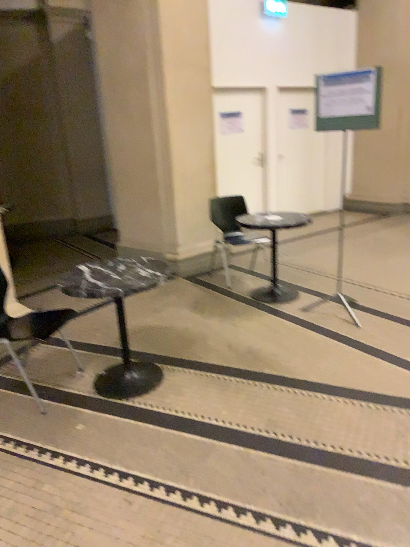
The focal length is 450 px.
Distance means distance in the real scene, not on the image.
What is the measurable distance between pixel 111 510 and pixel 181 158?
3.54 meters

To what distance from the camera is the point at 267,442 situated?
2.21 m

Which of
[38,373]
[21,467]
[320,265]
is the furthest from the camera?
[320,265]

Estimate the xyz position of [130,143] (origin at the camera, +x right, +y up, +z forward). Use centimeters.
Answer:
(-76, 128, 466)

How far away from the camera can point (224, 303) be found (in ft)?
13.2

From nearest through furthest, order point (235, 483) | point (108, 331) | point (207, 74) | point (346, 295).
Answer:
point (235, 483), point (108, 331), point (346, 295), point (207, 74)

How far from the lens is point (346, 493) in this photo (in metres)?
1.89

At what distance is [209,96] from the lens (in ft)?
15.5

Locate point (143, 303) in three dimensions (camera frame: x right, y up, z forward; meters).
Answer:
(-0.55, -0.32, 4.06)

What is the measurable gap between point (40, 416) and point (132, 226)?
2712mm

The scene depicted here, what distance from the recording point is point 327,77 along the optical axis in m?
3.24

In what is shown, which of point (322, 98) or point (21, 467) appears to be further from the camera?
point (322, 98)

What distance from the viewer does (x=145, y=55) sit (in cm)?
443

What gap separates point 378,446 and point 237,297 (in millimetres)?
2134

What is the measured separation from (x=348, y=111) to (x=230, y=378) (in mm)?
2047

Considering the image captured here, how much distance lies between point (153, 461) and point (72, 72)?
13.7 ft

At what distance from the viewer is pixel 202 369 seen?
292 centimetres

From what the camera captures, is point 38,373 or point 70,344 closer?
point 38,373

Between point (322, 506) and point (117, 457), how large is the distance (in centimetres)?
97

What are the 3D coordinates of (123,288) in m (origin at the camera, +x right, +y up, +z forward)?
(-0.46, -0.12, 2.59)

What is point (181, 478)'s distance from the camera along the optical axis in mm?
2023

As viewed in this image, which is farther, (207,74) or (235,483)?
(207,74)

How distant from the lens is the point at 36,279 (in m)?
4.52
